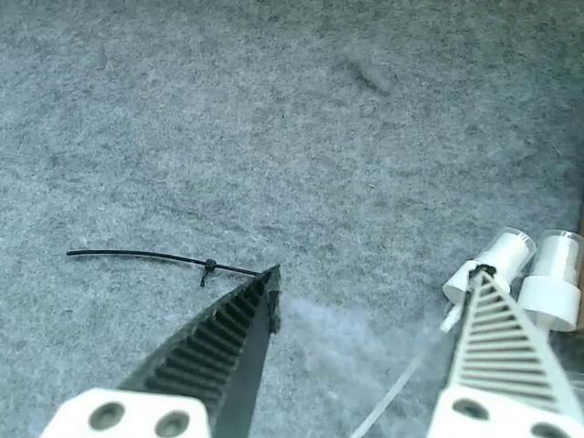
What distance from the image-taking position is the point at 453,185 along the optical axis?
212 millimetres

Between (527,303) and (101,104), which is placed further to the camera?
(101,104)

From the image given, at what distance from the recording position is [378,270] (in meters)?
0.20

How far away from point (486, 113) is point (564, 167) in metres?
0.05

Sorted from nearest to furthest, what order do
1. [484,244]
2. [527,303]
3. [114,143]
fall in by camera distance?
[527,303] → [484,244] → [114,143]

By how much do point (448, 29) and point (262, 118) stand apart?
0.12 m

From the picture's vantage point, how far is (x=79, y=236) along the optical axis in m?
0.22

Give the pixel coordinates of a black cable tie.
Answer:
(210, 264)

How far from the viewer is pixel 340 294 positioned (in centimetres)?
19.7

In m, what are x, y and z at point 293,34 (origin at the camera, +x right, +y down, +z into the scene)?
(0.001, -0.113, 0.253)

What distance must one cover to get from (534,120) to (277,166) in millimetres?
140

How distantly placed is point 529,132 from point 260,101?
0.15 meters

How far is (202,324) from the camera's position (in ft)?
0.33

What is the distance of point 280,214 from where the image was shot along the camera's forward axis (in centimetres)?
21.3

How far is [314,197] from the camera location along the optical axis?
8.47 inches

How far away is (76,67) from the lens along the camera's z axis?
10.11 inches

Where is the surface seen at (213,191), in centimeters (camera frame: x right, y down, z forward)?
(-4.2, -1.5, 22.1)

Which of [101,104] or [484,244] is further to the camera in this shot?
[101,104]
